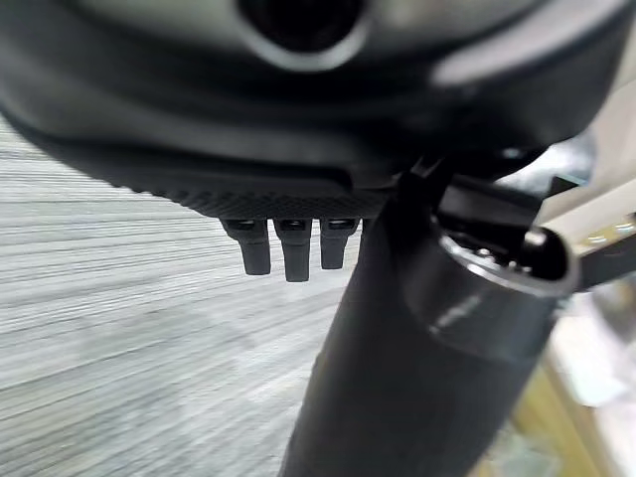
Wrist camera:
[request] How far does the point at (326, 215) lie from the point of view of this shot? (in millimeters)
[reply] about 85mm
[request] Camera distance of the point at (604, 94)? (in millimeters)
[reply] about 49mm
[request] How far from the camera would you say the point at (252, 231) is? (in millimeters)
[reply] about 117mm
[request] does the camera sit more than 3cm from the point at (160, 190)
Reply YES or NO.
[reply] YES
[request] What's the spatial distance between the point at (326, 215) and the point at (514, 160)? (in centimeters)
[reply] about 4.7cm
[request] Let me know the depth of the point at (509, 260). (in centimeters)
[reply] about 6.2cm
